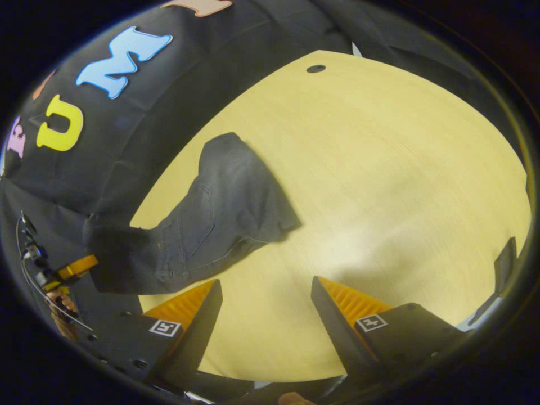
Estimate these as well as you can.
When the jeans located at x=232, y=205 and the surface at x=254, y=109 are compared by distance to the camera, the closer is the jeans located at x=232, y=205.
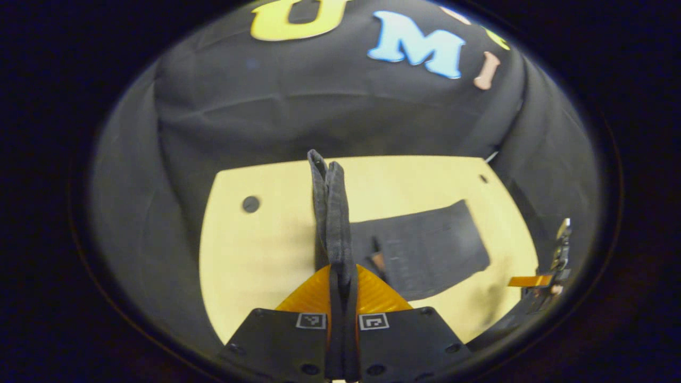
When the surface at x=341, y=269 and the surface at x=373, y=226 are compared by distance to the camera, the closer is the surface at x=341, y=269.
